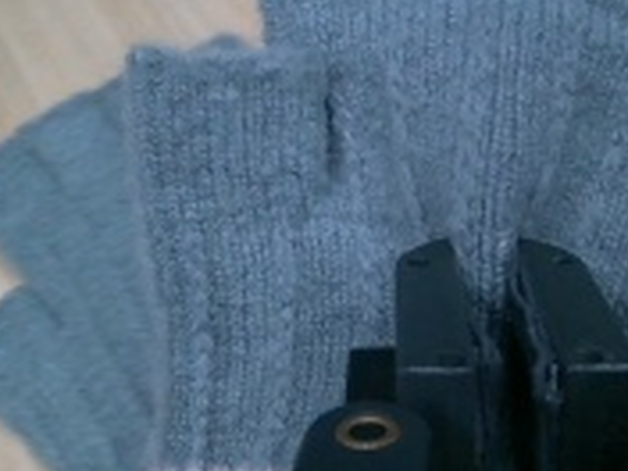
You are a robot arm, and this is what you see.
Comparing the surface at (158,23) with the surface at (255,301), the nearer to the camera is the surface at (255,301).
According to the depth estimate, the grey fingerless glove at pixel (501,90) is 14 centimeters from the camera.
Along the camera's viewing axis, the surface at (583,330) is 8 centimeters out.
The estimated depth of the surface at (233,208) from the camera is 14 centimeters.
